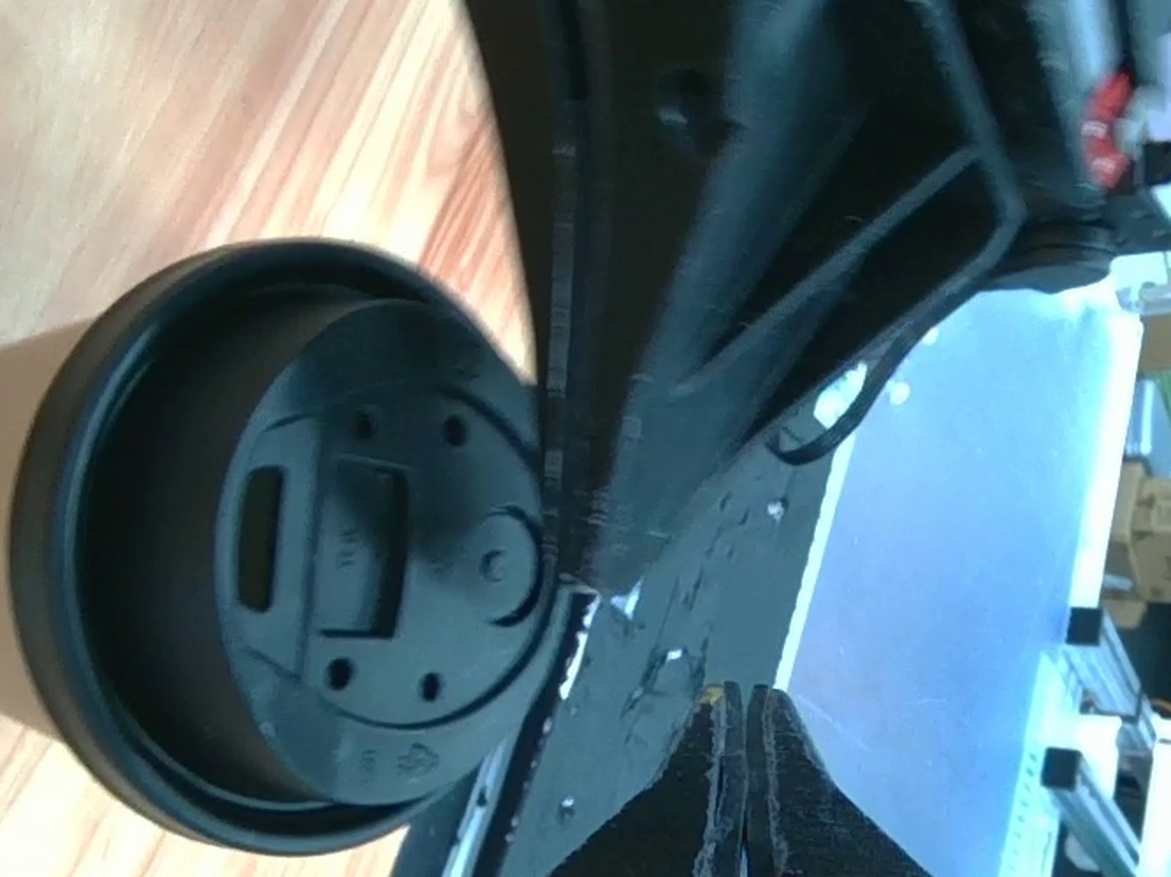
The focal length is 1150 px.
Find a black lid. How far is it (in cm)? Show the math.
Location: (285, 575)
Edges: (246, 247), (311, 851)
Apparent span = sqrt((311 - 246)**2 + (851 - 247)**2) = 607 px
Actual span ~ 8.2 cm
Depth = focal length * actual span / apparent span = 1150 * 8.2 / 607 = 15.5 cm
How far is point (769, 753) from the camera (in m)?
0.115
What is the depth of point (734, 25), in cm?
10.0
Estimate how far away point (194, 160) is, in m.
0.240
